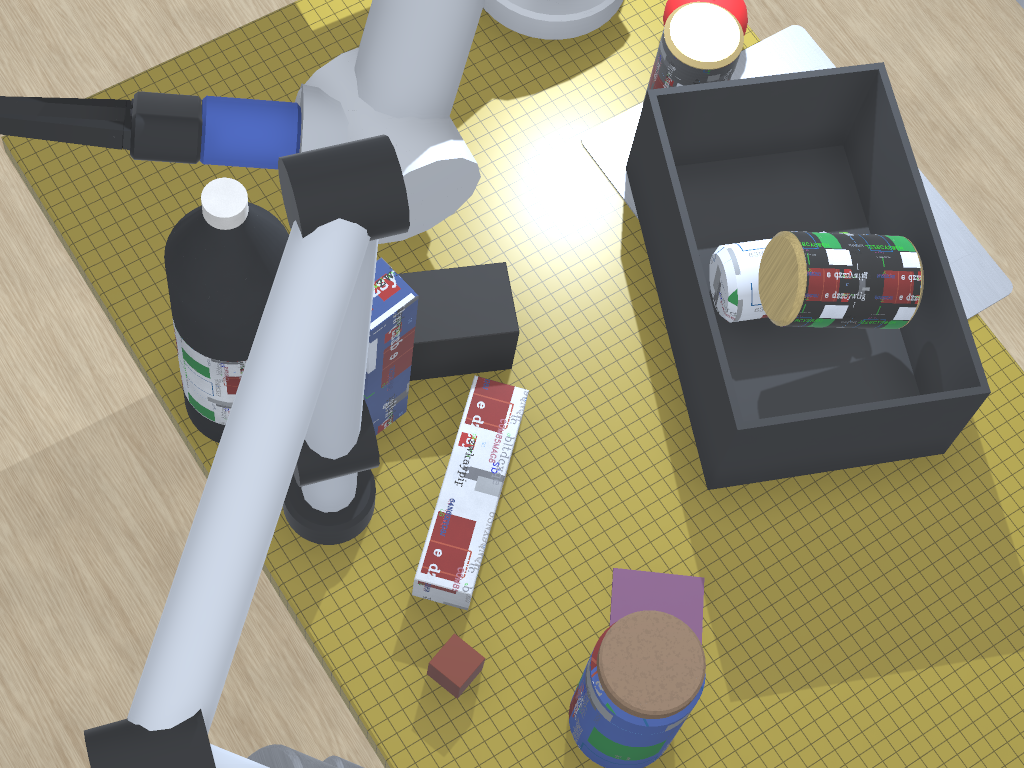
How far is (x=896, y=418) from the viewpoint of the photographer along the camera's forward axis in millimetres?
1475

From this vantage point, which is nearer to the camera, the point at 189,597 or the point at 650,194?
the point at 189,597

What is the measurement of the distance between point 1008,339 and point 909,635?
42.41 inches

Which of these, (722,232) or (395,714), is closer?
(395,714)

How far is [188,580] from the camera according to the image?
98.6 cm

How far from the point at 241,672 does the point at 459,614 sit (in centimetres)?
80.5

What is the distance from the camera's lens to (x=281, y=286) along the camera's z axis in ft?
3.348

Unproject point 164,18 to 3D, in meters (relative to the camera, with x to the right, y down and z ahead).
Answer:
(-0.464, -0.488, 2.585)

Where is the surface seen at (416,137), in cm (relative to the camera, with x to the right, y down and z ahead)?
(-7.3, -19.0, 149.0)

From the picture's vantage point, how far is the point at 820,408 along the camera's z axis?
1575 millimetres

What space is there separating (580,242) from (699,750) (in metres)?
0.438

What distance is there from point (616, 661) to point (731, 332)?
381 millimetres

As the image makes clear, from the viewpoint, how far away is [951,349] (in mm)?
1511

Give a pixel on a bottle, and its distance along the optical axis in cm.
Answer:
[219, 295], 130.1 cm

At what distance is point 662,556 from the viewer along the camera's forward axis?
4.967ft

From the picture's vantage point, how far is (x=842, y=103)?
161.8 centimetres

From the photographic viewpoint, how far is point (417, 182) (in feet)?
4.914

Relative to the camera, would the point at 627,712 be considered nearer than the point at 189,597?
No
